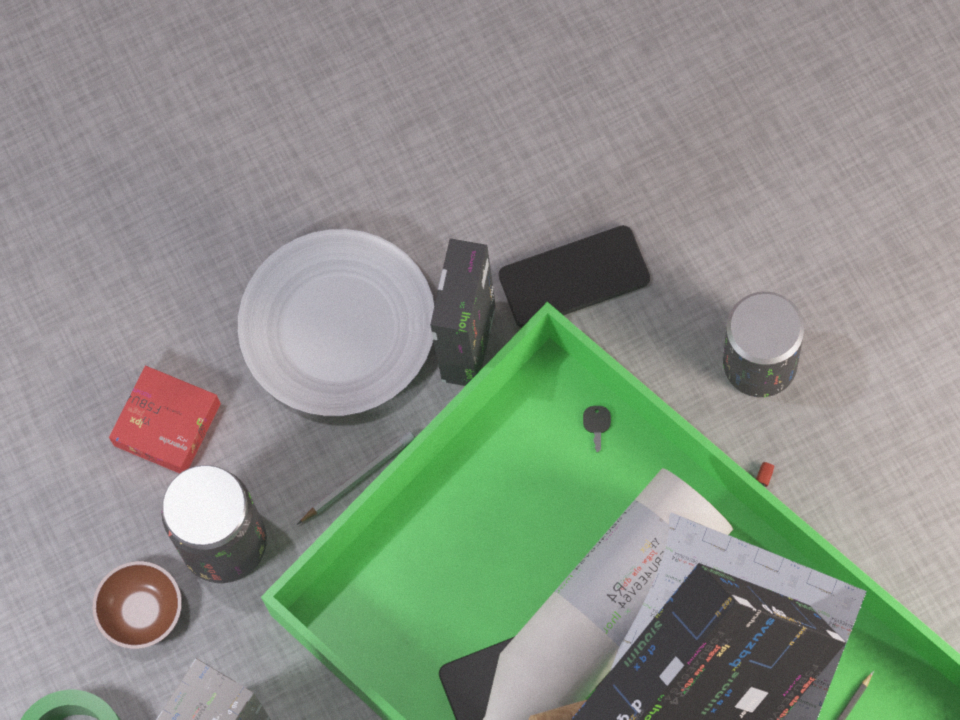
Prompt: Can you tell how far the bowl near column 136, row 604 is from the camera?
(A) 2.61 m
(B) 1.77 m
(C) 0.81 m
(D) 1.20 m
Response: A

Prompt: Depth to the jar near column 214, row 524, please.
(A) 5.14 m
(B) 2.50 m
Response: B

Prompt: What's the straight distance from the bowl near column 136, row 604 over to the plug near column 765, row 473?
(A) 1.04 m
(B) 0.63 m
(C) 0.38 m
(D) 1.73 m
Response: B

